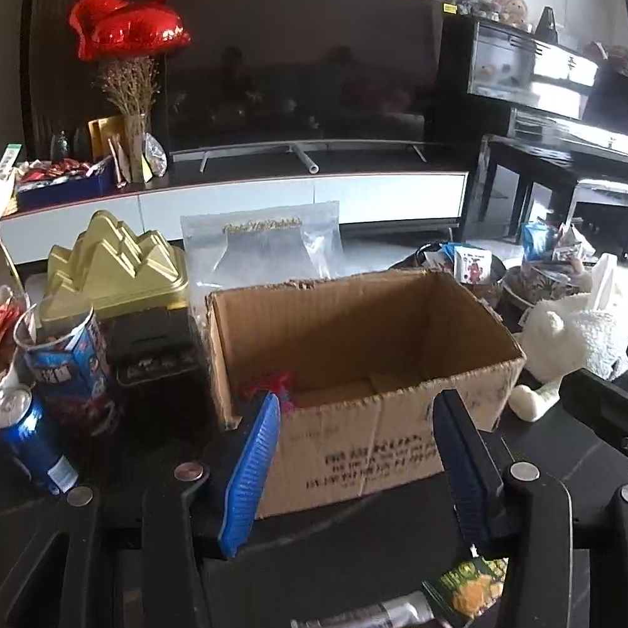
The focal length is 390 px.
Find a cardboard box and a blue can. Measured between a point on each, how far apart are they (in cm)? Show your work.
Cardboard box: at (368, 348), depth ≈ 42.1 cm
Blue can: at (37, 448), depth ≈ 23.8 cm
Gap in the image plane ≈ 30.8 cm
Depth gap = 42.1 − 23.8 = 18.3 cm
Straight-line distance = √(gap in the image plane² + depth gap²) = √(30.8² + 18.3²) = 35.8 cm
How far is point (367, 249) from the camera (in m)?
1.677
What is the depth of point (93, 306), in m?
0.382
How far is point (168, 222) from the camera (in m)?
1.255
